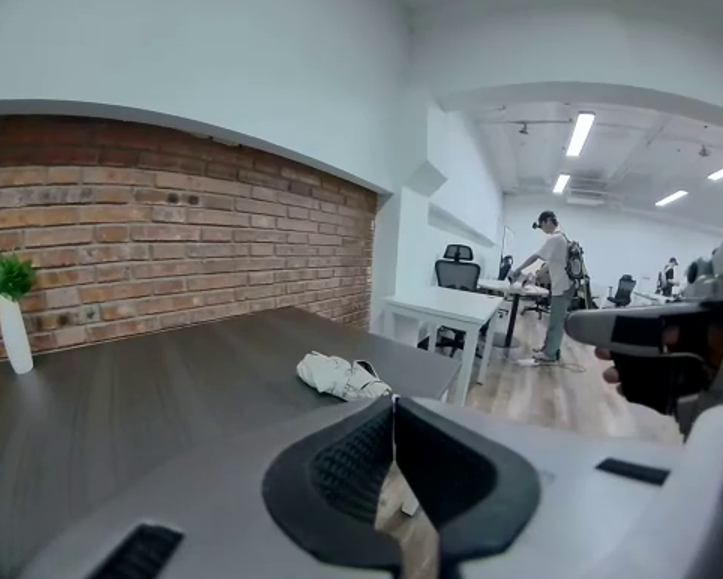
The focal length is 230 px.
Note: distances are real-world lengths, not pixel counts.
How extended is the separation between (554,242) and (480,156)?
2.025m

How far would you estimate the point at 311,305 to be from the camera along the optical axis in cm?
122.2

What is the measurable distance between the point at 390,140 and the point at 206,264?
1.274m

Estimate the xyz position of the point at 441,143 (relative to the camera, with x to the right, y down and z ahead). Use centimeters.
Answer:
(54.9, -105.1, 138.0)

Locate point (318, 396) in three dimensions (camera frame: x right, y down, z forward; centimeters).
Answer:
(-9.3, 22.6, 45.5)

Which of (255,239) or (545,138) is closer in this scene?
(255,239)

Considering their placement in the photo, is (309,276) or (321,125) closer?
(321,125)

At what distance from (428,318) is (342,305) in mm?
531

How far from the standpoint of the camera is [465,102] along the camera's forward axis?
1234mm

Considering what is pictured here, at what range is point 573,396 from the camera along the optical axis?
136.8 cm

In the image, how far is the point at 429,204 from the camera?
193.0 centimetres

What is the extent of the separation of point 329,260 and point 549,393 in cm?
211.1

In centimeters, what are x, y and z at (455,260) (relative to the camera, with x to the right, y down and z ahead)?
(111.2, -35.2, 253.7)

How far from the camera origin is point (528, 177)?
14.511 ft

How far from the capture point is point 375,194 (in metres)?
1.488

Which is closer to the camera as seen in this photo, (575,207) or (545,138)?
(545,138)

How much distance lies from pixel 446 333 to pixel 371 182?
1970 mm

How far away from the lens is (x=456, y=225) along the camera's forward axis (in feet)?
9.581

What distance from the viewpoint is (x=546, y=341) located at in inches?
84.17

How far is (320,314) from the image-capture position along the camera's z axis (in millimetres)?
1275

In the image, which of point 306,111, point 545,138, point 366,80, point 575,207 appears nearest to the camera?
point 306,111

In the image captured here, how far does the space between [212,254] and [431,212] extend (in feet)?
6.540

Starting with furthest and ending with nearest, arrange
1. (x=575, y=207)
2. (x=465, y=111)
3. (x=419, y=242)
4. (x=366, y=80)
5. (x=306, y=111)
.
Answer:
(x=575, y=207) > (x=465, y=111) > (x=419, y=242) > (x=366, y=80) > (x=306, y=111)
